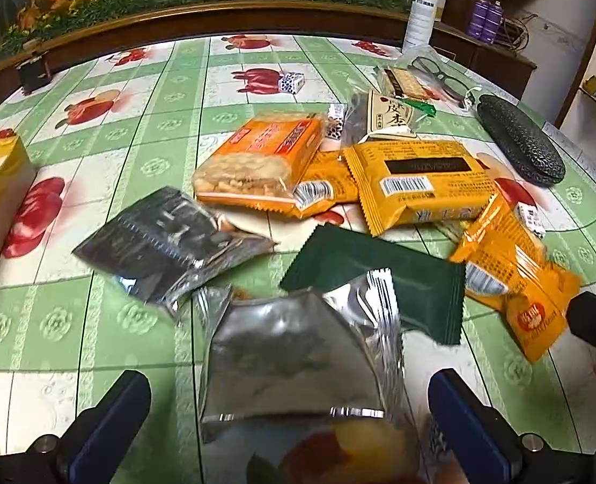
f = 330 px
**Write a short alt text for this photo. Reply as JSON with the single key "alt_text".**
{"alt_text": "Assorted wrapped packets spread out on a patterned tabletop, seen from just behind a gripper"}

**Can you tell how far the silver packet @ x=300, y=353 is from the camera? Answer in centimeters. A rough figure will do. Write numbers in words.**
twelve centimetres

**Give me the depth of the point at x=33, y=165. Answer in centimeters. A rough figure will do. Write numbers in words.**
twenty-four centimetres

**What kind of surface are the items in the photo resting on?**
A table with a checked, fruit-patterned cover

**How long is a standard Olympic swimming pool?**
A standard Olympic swimming pool is 50 metres long.

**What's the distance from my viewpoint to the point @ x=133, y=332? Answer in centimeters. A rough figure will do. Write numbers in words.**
fourteen centimetres

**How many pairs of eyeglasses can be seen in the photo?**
One pair

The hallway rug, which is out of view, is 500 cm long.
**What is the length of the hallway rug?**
The hallway rug is 500 cm long.

